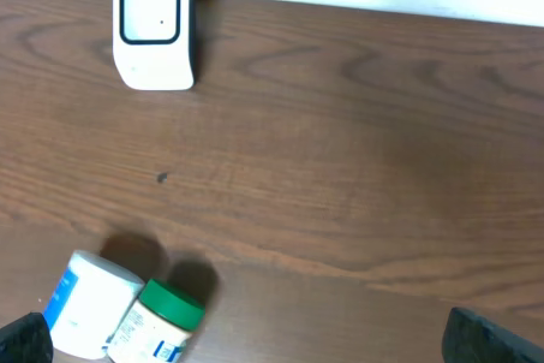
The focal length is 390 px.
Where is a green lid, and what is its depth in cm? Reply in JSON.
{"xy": [162, 298], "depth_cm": 38.0}
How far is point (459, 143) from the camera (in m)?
0.449
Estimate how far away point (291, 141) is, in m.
0.468
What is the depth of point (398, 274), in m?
0.421
